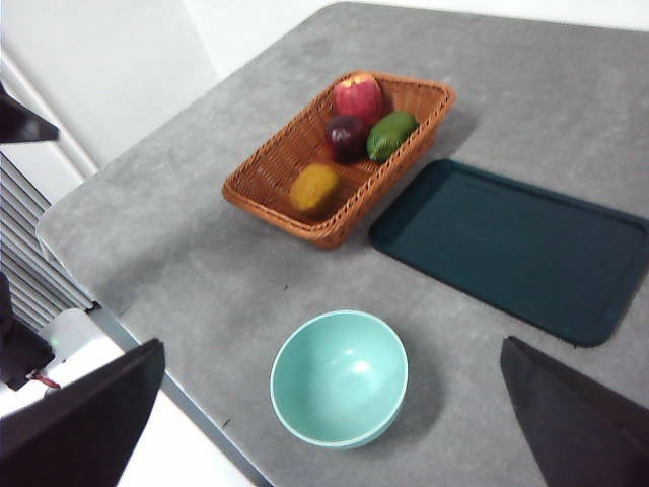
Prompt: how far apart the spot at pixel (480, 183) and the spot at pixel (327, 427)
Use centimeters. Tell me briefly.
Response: ~33.6 cm

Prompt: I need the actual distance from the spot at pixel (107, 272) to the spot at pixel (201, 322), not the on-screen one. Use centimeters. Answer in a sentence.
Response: That's roughly 18.8 cm.

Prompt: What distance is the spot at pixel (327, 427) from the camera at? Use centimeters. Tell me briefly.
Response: 39.9 cm from the camera.

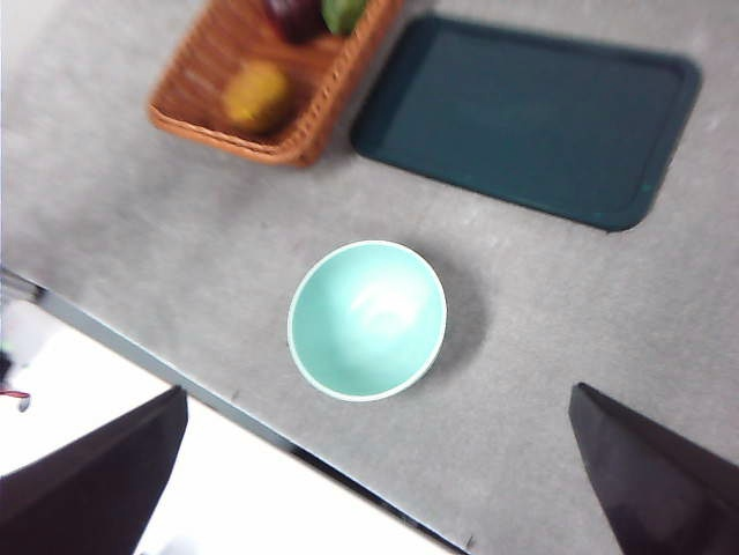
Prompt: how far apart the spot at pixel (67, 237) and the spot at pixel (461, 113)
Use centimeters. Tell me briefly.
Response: ~43.2 cm

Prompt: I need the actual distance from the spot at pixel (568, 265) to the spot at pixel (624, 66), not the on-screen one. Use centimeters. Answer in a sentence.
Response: That's roughly 18.3 cm.

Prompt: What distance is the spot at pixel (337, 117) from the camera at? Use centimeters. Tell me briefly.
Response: 50.8 cm from the camera.

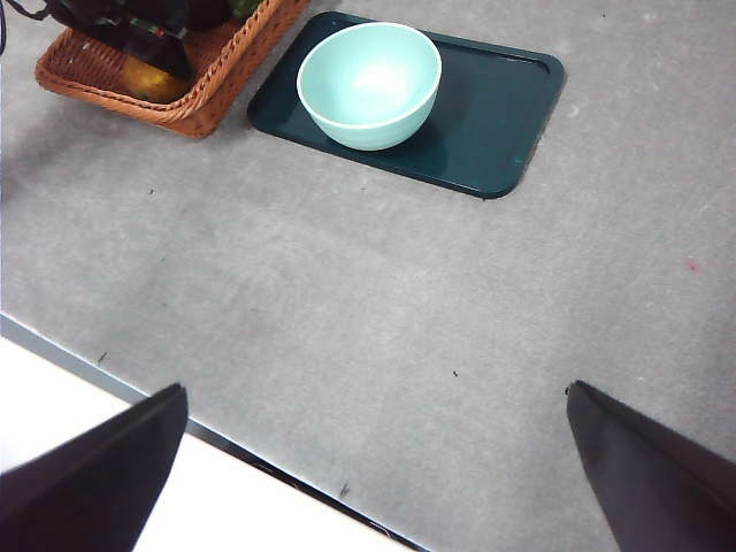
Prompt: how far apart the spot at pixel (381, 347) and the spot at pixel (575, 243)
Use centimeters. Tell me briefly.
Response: ~16.9 cm

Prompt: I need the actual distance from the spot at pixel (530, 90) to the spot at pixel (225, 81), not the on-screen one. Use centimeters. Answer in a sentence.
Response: That's roughly 27.4 cm.

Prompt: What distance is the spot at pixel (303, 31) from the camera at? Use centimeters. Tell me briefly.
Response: 54.5 cm from the camera.

